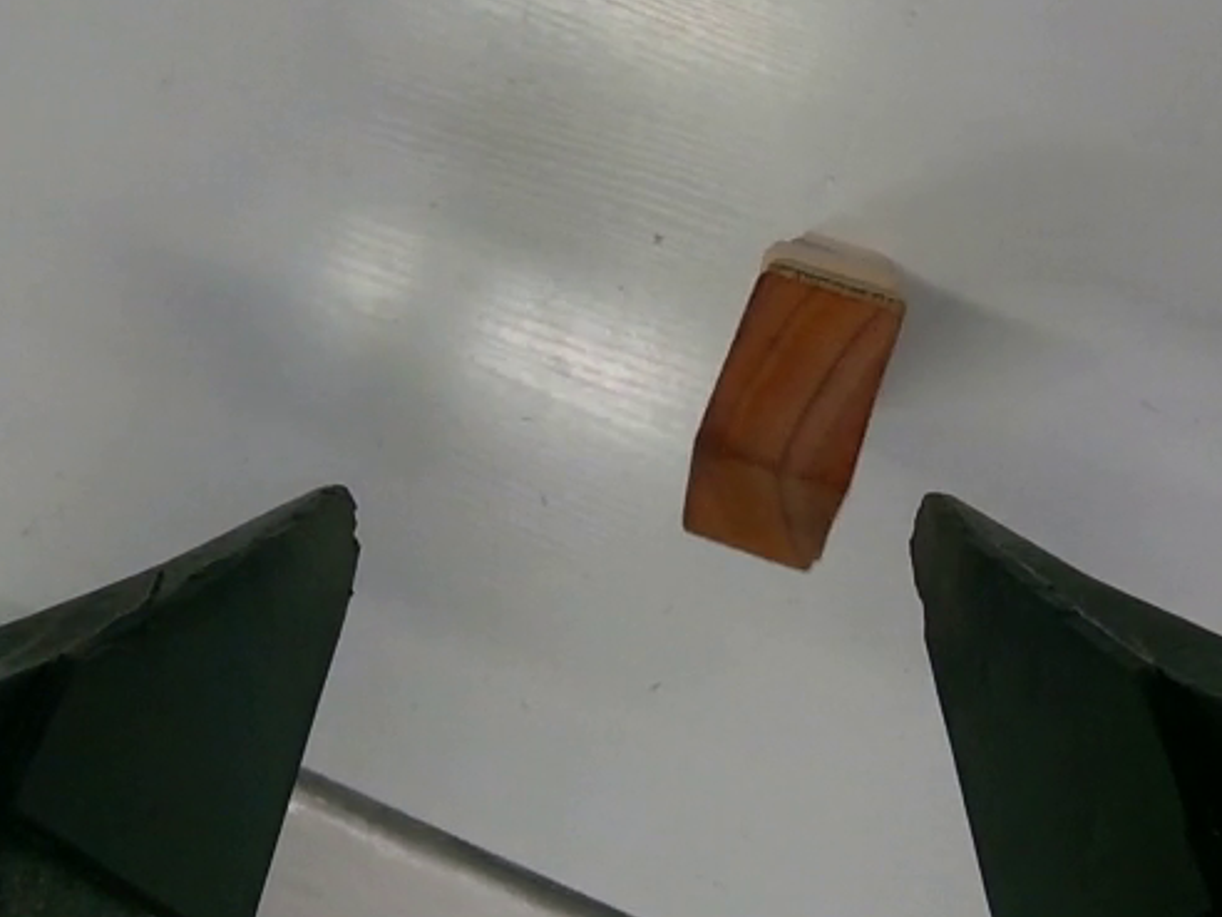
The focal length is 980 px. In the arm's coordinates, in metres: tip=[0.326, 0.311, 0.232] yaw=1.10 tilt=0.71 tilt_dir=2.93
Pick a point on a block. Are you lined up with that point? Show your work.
Block: pixel (786, 421)
Where the gripper would land if lowered vertically: (708, 422)
Offset right in the picture ≈ 0.017 m
Offset up in the picture ≈ 0.001 m
Picture right, in the arm's axes = (cos(yaw), sin(yaw)) = (cos(1.10), sin(1.10)) = (0.454, 0.891)
Picture up, in the arm's axes = (-sin(yaw), cos(yaw)) = (-0.891, 0.454)
Move = offset right · picture right + offset up · picture up = 0.017 · (0.454, 0.891) + 0.001 · (-0.891, 0.454) = (0.007, 0.016) m
Goal = tip + move = (0.326, 0.311) + (0.007, 0.016) = (0.333, 0.327) m
Length of the move = √(0.007² + 0.016²) = 0.017 m
Lined up (within 0.02 m)? 0.017 < 0.02, so yes
